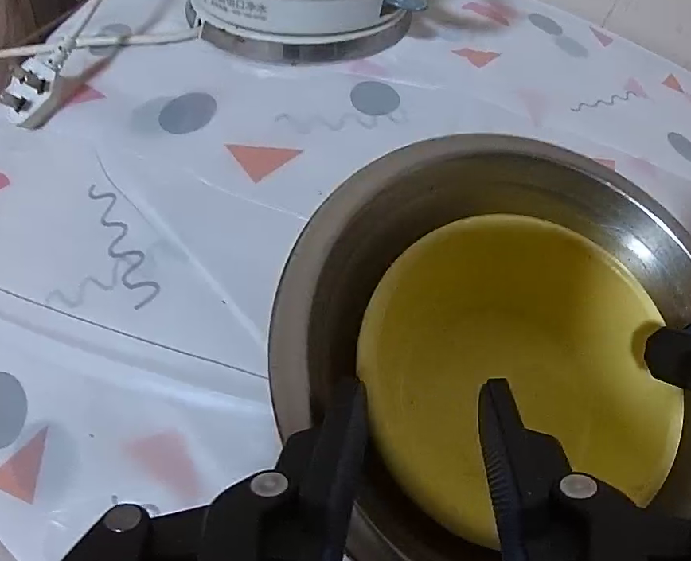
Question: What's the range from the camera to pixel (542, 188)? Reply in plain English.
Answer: Somewhere near 7.0 in.

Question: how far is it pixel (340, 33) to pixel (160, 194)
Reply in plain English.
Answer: Roughly 5.5 in in a straight line.

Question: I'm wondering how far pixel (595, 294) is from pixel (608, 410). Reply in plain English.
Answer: Around 1.8 in, point to point.

